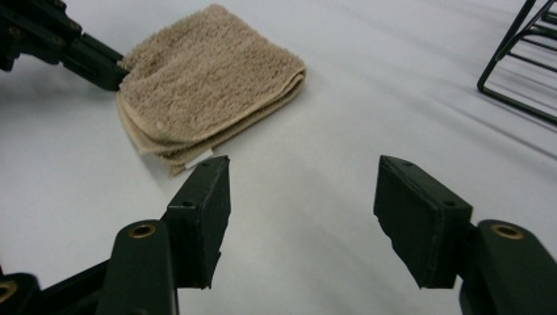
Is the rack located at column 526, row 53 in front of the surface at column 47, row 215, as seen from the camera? Nope.
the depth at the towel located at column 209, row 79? Looks like 8.6in.
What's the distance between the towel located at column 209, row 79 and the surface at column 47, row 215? About 5.6in, straight-line.
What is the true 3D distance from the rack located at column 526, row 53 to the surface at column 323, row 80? That's roughly 6.1in.
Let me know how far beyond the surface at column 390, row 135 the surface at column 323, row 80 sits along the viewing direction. The surface at column 323, row 80 sits 1.3in further back.
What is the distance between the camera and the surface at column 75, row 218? Around 7.1in.
